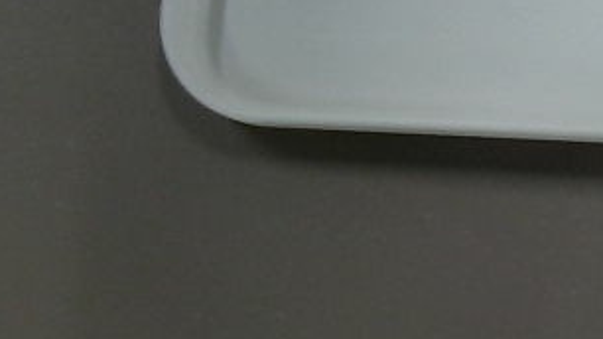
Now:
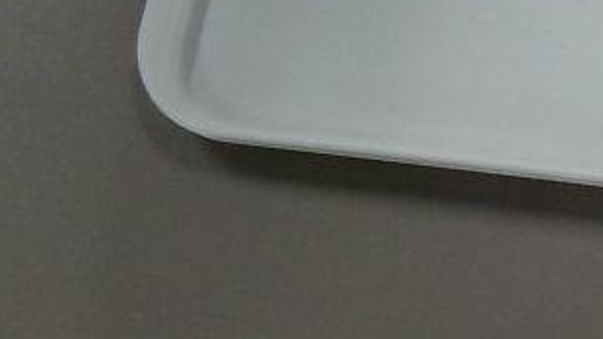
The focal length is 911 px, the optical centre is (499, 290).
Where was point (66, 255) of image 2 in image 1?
[104, 258]
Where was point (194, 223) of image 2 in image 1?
[236, 215]
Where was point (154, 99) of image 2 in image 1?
[185, 85]
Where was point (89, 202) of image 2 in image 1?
[123, 200]
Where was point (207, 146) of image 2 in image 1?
[244, 131]
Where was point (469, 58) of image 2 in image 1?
[511, 18]
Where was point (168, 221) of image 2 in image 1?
[208, 215]
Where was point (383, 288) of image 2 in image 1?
[442, 269]
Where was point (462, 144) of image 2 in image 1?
[511, 111]
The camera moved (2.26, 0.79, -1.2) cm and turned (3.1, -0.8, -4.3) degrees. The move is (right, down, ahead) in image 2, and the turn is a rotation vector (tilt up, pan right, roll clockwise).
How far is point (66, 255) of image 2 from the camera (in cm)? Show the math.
Match in image 1: (104, 258)
Lens distortion: small
Without the rotation = (104, 258) rotated by (-3.1, 0.8, 4.3) degrees = (121, 278)
Shift in x = 121 - 66 = 55 px
Pixels from centre = 121 - 499 = -378 px
Depth = (focal length · move right - pixels from centre · move ahead) / shift = (911 · 2.26 - (-378) · (-1.2)) / 55 = (2058.86 - 453.6) / 55 = 1605.26 / 55 = 29.2 cm
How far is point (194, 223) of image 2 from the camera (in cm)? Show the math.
Match in image 1: (236, 215)
Lens distortion: small
Without the rotation = (236, 215) rotated by (-3.1, 0.8, 4.3) degrees = (255, 246)
Shift in x = 255 - 194 = 61 px
Pixels from centre = 255 - 499 = -244 px
Depth = (focal length · move right - pixels from centre · move ahead) / shift = (911 · 2.26 - (-244) · (-1.2)) / 61 = (2058.86 - 292.8) / 61 = 1766.06 / 61 = 29.0 cm
